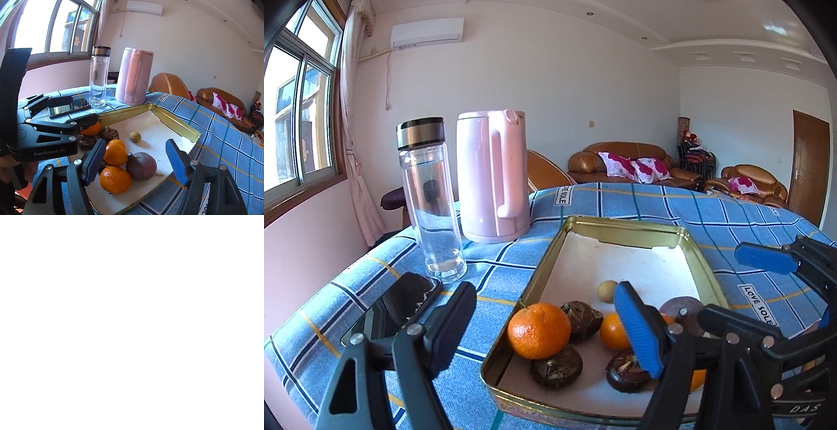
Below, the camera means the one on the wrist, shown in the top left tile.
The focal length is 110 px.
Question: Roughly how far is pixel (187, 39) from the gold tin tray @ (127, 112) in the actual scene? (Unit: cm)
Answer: Looks like 259.6 centimeters.

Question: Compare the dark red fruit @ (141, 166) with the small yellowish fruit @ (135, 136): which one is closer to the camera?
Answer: Closer: the dark red fruit

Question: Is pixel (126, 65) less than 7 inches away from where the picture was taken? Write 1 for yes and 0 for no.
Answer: 0

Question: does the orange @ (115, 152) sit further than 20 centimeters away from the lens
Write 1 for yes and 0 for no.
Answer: 0

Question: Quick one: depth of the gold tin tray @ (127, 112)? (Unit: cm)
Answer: It's about 30.5 centimeters away.

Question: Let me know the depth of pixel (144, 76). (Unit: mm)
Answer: I'd estimate 404 millimeters.

